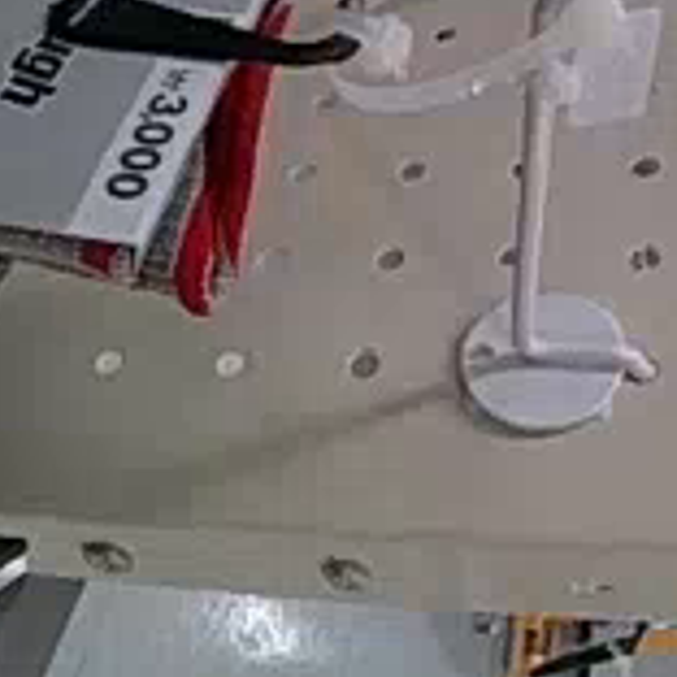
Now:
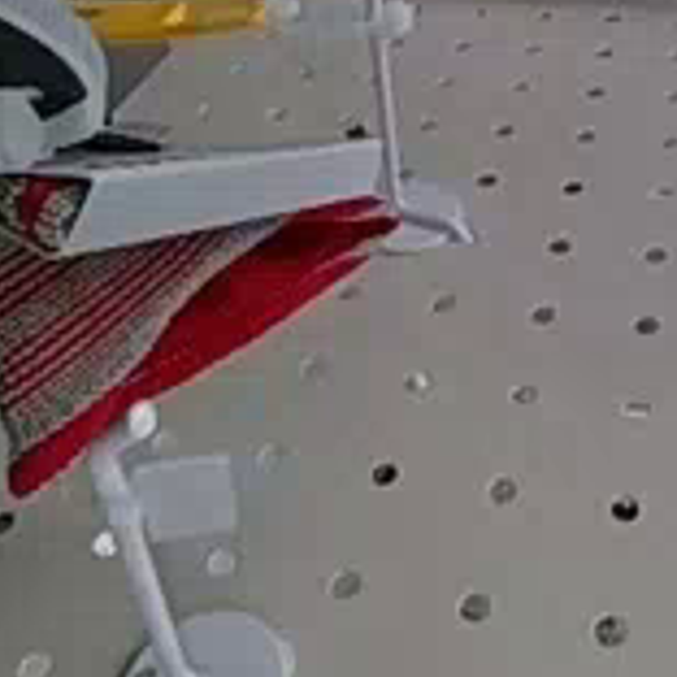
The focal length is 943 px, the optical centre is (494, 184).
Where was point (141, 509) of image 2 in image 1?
[566, 96]
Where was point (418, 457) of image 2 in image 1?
[672, 150]
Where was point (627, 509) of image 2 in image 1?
out of view
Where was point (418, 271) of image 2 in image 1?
hidden
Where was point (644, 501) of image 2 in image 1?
out of view
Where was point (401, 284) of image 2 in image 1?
hidden
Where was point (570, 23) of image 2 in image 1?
out of view
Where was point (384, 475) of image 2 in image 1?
[640, 172]
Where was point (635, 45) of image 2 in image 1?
out of view
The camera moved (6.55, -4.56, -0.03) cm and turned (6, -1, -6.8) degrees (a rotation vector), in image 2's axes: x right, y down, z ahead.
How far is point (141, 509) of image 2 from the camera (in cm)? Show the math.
In image 1: (566, 96)
Lens distortion: small
Without the rotation = (566, 96) rotated by (-6, 1, 6.8) degrees = (586, 205)
Disparity in x = 586 - 141 = 445 px
Pixels from centre = 586 - 494 = 92 px
Depth = (focal length · move right - pixels from centre · move ahead) / disparity = (943 · 6.55 - 92 · (-0.03)) / 445 = (6176.65 - (-2.76)) / 445 = 6179.41 / 445 = 13.9 cm
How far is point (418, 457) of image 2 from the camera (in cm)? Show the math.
In image 1: (672, 150)
Lens distortion: small
Without the rotation = (672, 150) rotated by (-6, 1, 6.8) degrees = (687, 271)
Disparity in x = 687 - 418 = 269 px
Pixels from centre = 687 - 494 = 193 px
Depth = (focal length · move right - pixels from centre · move ahead) / disparity = (943 · 6.55 - 193 · (-0.03)) / 269 = (6176.65 - (-5.79)) / 269 = 6182.44 / 269 = 23.0 cm
